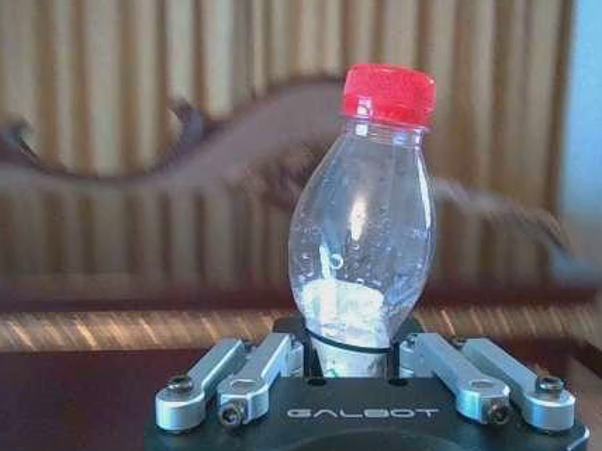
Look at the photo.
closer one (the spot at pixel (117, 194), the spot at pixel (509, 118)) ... the spot at pixel (117, 194)
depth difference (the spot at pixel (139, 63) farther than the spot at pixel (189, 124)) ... 0.4 metres
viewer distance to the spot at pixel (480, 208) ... 1.2 metres
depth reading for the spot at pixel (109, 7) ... 2.3 metres
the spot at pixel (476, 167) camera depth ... 2.6 metres
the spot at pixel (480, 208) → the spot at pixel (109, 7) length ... 1.9 metres
